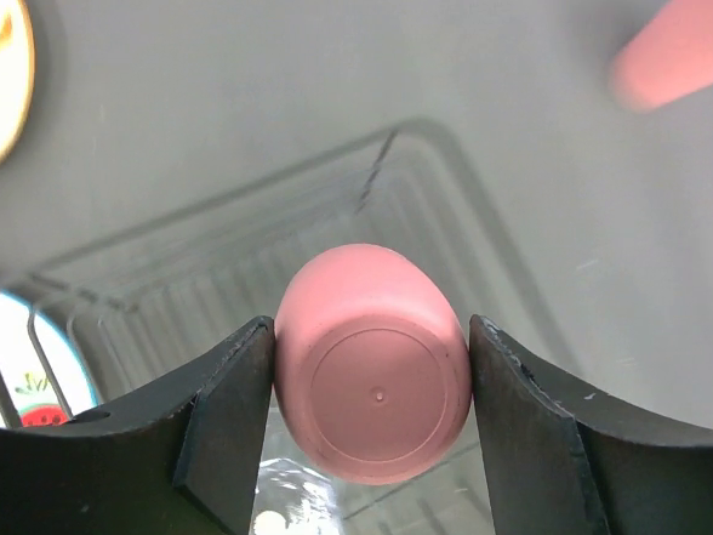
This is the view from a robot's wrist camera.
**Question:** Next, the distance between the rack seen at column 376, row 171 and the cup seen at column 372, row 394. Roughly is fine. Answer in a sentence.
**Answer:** The rack seen at column 376, row 171 and the cup seen at column 372, row 394 are 26 cm apart.

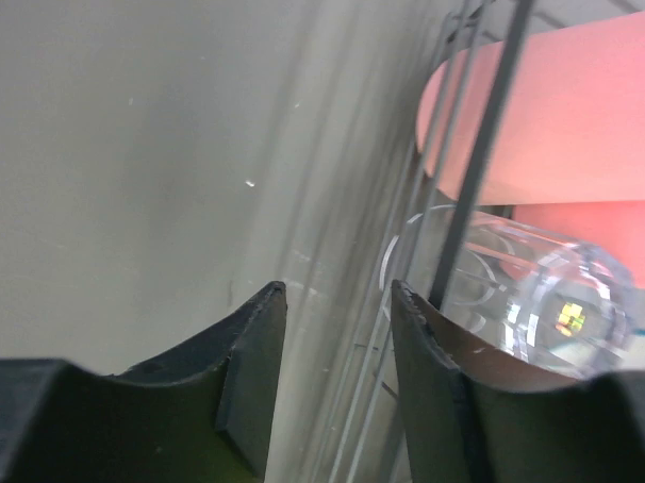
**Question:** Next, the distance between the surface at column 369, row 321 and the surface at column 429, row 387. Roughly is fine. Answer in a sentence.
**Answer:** The surface at column 369, row 321 and the surface at column 429, row 387 are 17 cm apart.

